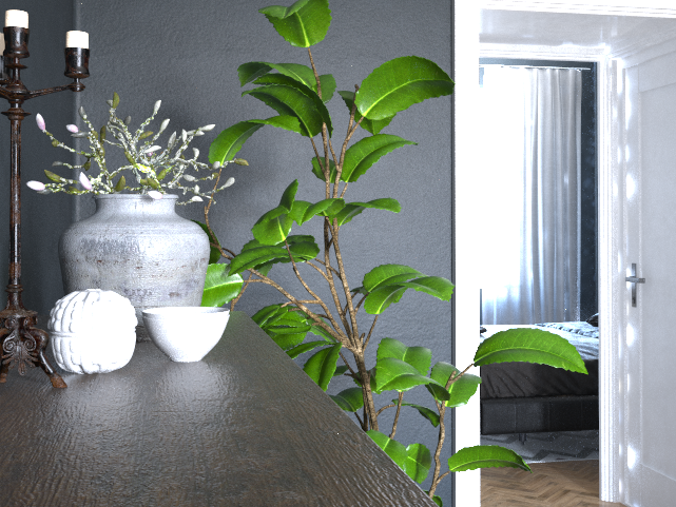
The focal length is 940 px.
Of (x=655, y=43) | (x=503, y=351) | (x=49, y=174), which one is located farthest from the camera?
(x=655, y=43)

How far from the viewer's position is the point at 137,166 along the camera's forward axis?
154cm

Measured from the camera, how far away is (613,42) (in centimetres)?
441

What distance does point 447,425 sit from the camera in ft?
11.5

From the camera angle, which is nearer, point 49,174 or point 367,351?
point 49,174

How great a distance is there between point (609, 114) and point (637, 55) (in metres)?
0.33

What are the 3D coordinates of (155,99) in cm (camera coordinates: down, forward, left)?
(-54, 327, 64)

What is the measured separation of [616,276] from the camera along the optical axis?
180 inches

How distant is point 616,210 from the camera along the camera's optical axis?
4576mm

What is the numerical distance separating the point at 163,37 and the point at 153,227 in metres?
1.96

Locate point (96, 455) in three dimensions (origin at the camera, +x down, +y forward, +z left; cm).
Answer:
(16, 75, 19)

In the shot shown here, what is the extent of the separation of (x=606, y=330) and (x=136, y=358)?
3.69 metres

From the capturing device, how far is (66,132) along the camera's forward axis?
9.87 ft

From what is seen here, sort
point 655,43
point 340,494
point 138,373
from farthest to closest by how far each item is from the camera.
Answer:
1. point 655,43
2. point 138,373
3. point 340,494

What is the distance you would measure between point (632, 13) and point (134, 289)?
9.08 ft

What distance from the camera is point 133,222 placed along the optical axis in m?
1.46

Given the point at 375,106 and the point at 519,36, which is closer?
the point at 375,106

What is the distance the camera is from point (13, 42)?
1041mm

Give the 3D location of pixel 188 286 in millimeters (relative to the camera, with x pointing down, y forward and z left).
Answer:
(52, 1503, 239)

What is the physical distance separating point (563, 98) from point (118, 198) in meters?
7.45

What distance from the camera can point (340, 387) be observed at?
3419 millimetres

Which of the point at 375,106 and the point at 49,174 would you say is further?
the point at 375,106

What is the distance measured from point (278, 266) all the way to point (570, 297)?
5570 mm
